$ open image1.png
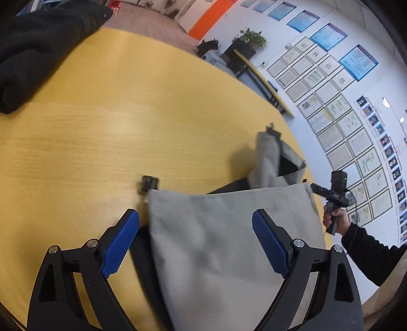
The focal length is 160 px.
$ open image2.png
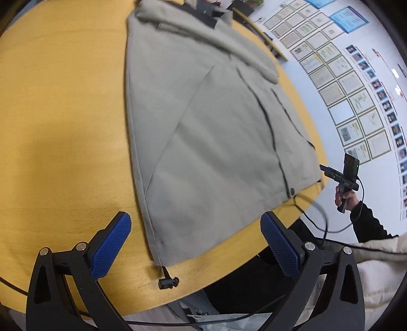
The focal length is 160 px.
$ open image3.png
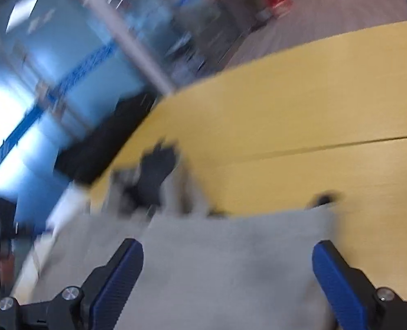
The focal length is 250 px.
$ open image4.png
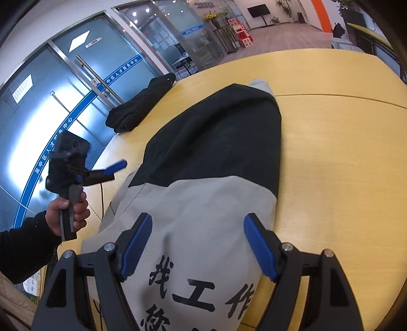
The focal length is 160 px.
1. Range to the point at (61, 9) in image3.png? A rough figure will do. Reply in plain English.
Around 164 cm.
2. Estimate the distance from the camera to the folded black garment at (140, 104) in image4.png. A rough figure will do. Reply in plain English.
60 cm or so.
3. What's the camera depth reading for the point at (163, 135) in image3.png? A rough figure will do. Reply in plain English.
I'd say 61 cm.
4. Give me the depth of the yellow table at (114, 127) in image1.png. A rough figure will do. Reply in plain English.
17 cm or so.
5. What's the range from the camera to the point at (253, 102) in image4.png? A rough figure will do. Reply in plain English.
20 cm.
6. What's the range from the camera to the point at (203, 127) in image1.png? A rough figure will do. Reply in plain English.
28 cm.
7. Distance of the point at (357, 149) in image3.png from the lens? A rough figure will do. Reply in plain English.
It's about 25 cm away.
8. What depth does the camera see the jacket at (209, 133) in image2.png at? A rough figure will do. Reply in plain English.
Around 18 cm.
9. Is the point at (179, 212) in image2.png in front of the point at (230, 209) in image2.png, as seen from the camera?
Yes
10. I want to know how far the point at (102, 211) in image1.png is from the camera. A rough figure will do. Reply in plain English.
Roughly 13 cm.
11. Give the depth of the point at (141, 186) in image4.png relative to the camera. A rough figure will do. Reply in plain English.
21 cm or so.
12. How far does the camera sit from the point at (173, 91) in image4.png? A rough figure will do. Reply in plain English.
61 cm or so.
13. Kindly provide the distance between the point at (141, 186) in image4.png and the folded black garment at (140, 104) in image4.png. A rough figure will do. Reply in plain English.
About 53 cm, straight-line.
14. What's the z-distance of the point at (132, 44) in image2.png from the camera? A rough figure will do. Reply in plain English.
Close to 16 cm.
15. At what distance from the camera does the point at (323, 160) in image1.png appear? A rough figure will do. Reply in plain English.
Maybe 145 cm.
